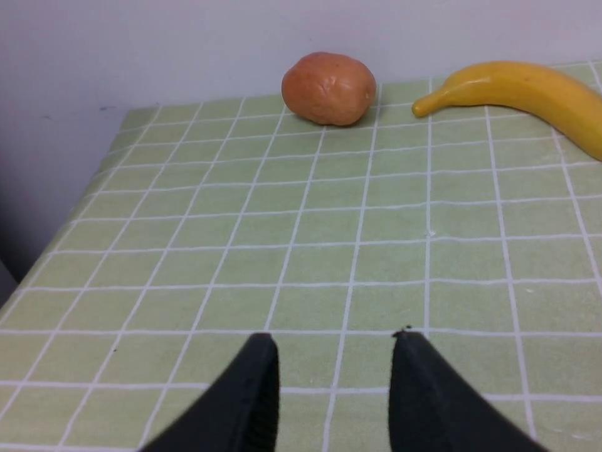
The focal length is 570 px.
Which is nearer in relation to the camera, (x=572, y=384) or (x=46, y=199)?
(x=572, y=384)

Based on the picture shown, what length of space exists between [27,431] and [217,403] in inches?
10.31

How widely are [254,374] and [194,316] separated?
0.26 m

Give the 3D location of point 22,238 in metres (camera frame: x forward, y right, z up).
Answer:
(0.733, -0.351, -0.016)

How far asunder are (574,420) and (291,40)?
15.73 inches

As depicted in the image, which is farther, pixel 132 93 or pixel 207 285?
pixel 132 93

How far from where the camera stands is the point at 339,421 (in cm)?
26.8

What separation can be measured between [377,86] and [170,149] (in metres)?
0.20

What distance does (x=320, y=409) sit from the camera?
0.28 metres

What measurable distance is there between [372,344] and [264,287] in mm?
84

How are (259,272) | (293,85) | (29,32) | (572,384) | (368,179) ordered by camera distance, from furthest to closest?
(29,32), (293,85), (368,179), (259,272), (572,384)

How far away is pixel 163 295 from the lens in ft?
1.19

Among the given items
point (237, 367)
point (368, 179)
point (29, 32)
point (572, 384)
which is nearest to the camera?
point (237, 367)

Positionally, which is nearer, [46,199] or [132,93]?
[132,93]

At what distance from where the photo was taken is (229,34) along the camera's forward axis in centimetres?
52.7

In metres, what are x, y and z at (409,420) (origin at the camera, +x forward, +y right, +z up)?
(0.097, 0.019, -0.034)

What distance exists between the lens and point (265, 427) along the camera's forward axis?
3.80 inches

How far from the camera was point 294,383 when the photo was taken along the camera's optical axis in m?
0.29

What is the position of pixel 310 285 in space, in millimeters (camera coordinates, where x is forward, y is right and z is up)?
(345, 6, -36)

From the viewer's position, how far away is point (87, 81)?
57.4 cm

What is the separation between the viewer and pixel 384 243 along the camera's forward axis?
36.1 cm

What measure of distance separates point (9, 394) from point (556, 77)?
0.42 m

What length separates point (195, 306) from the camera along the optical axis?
35.0 centimetres
